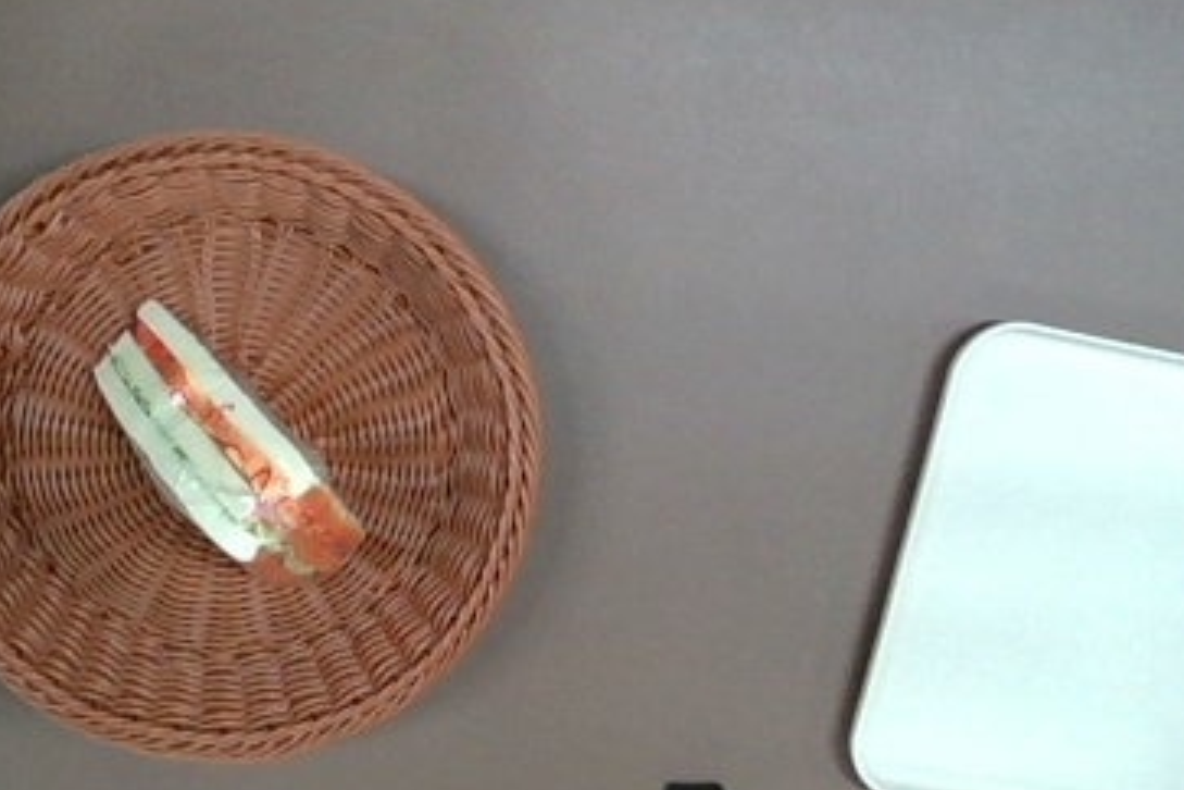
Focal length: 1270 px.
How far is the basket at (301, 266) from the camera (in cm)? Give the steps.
Physical span ~ 28.8 cm
Edges: (215, 135), (215, 758)
Span in the image = 758 - 135 = 623 px
Distance from the camera = focal length * physical span / span in the image = 1270 * 28.8 / 623 = 58.7 cm
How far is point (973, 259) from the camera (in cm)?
64.1
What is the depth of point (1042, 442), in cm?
65.8
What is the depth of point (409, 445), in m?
0.625
